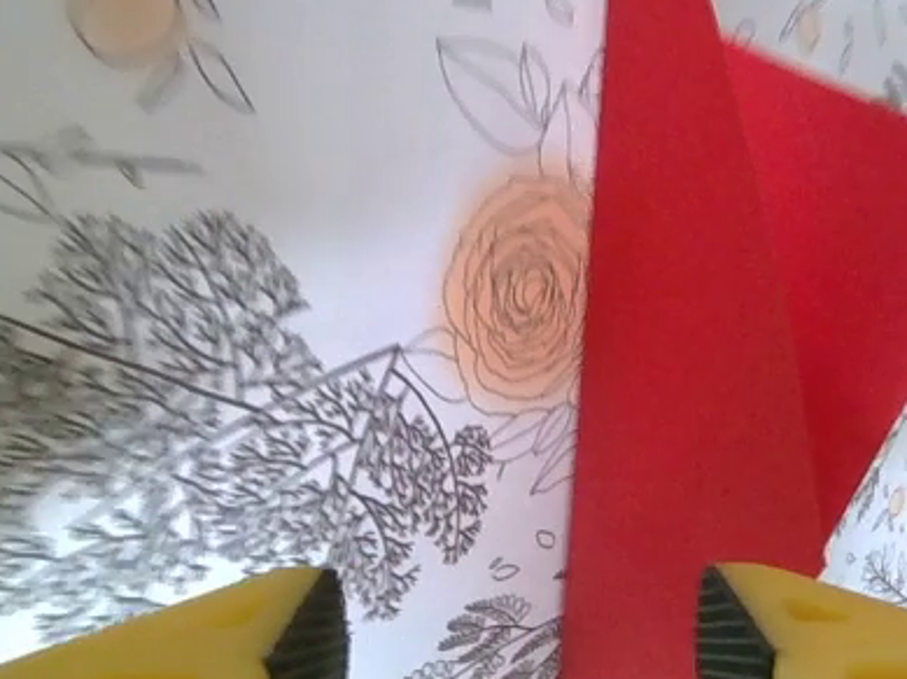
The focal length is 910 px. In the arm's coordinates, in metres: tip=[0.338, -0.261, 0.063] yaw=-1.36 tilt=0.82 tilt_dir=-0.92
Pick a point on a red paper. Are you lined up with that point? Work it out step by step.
Red paper: at (768, 201)
Spot straight below the gripper: (287, 487)
Error right in the image ≈ 0.081 m
Error up in the image ≈ 0.037 m
Image right, in the arm's axes = (cos(yaw), sin(yaw)) = (cos(-1.36), sin(-1.36)) = (0.209, -0.978)
Image up, in the arm's axes = (-sin(yaw), cos(yaw)) = (0.978, 0.209)
Move = error right * image right + error up * image up = 0.081 * (0.209, -0.978) + 0.037 * (0.978, 0.209) = (0.053, -0.071) m
Target = tip + move = (0.338, -0.261) + (0.053, -0.071) = (0.391, -0.332) m
Length of the move = sqrt(0.053^2 + (-0.071)^2) = 0.089 m
Lined up (within 0.02 m)? 0.089 >= 0.02, so no
